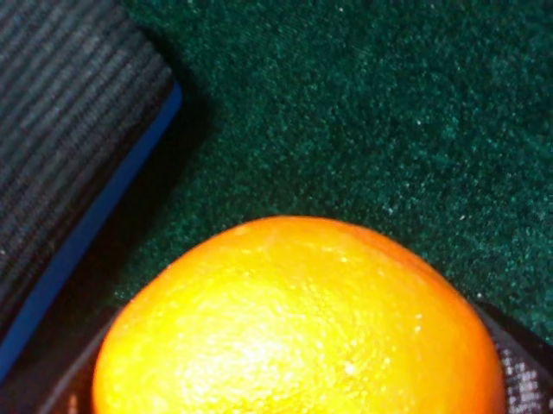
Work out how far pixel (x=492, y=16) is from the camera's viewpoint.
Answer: 5.4 in
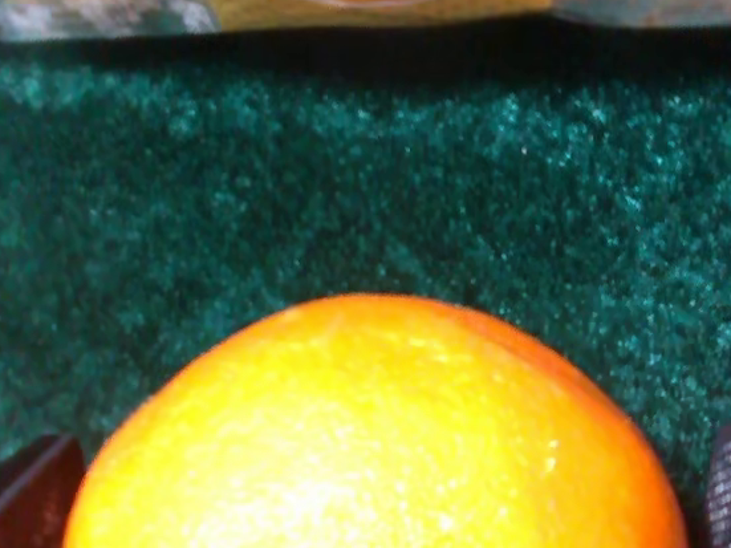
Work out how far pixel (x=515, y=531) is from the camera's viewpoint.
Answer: 3.0 in
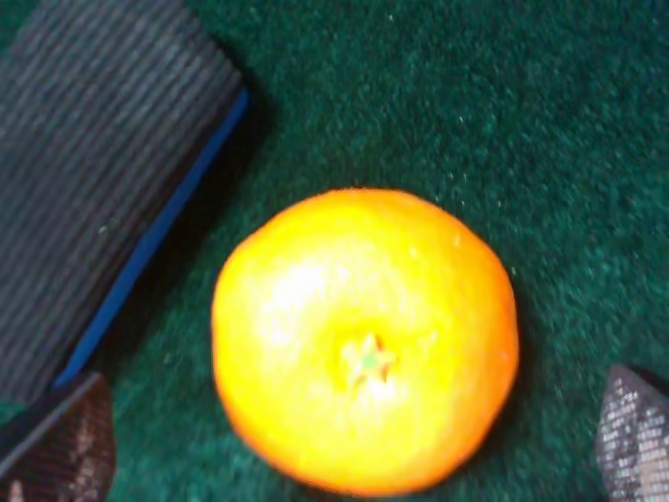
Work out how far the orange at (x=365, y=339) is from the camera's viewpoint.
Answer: 5.2 in
